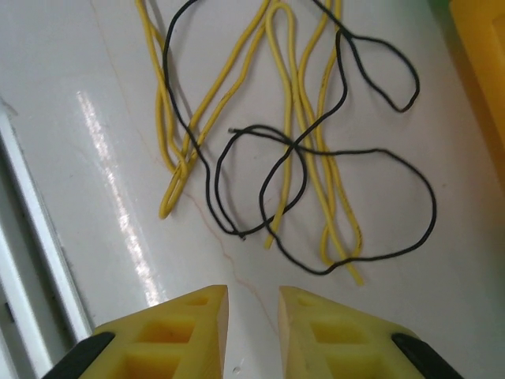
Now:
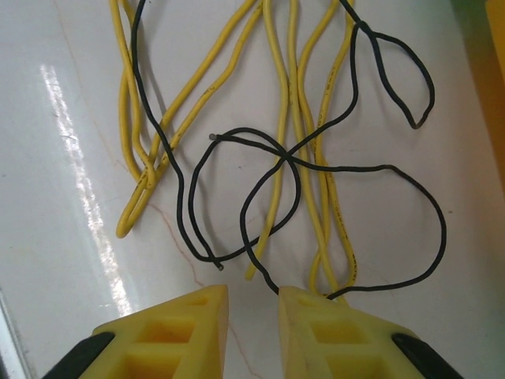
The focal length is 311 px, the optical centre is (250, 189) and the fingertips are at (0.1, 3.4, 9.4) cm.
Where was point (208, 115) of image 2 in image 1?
[227, 117]
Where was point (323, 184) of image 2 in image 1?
[326, 167]
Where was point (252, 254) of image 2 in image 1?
[270, 229]
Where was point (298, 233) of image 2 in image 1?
[308, 209]
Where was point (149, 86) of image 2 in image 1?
[178, 97]
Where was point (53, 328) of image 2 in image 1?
[112, 296]
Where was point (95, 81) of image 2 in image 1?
[136, 97]
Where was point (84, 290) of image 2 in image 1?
[136, 263]
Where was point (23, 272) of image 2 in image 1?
[88, 252]
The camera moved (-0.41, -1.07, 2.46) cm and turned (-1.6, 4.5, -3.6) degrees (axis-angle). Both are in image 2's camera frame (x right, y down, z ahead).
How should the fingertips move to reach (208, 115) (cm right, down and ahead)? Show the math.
Match in image 1: (227, 117)
Lens distortion: small
Corrected for the turn = (227, 117) rotated by (1.6, -4.5, 3.6) degrees = (207, 105)
Shift in y = 105 - 115 = -10 px
Pixels from centre = 105 - 189 = -84 px
Depth = (focal length * move down - pixels from centre * move ahead) / shift = (311 * (-1.07) - (-84) * 2.46) / (-10) = (-332.77 - (-206.64)) / (-10) = -126.13 / (-10) = 12.6 cm
Right of the camera = (x - centre x) * depth / focal length = (208 - 250) * 12.6 / 311 = -1.7 cm
Down from the camera = (y - centre y) * depth / focal length = (115 - 189) * 12.6 / 311 = -3.0 cm
Offset = (right, down, depth) - fingertips = (-1.7, -3.0, 12.6) - (0.1, 3.4, 9.4) = (-1.8, -6.4, 3.2) cm
If I closed now, would that point be between the fingertips? no
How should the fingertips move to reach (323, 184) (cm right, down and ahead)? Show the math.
Match in image 1: (326, 167)
Lens distortion: small
Corrected for the turn = (326, 167) rotated by (1.6, -4.5, 3.6) degrees = (302, 163)
Shift in x = 302 - 323 = -21 px
Pixels from centre = 302 - 250 = 52 px
Depth = (focal length * move right - pixels from centre * move ahead) / shift = (311 * (-0.41) - 52 * 2.46) / (-21) = (-127.51 - 127.92) / (-21) = -255.43 / (-21) = 12.2 cm
Right of the camera = (x - centre x) * depth / focal length = (323 - 250) * 12.2 / 311 = 2.9 cm
Down from the camera = (y - centre y) * depth / focal length = (184 - 189) * 12.2 / 311 = -0.2 cm
Offset = (right, down, depth) - fingertips = (2.9, -0.2, 12.2) - (0.1, 3.4, 9.4) = (2.8, -3.6, 2.8) cm
If I closed now, would that point be between the fingertips? no
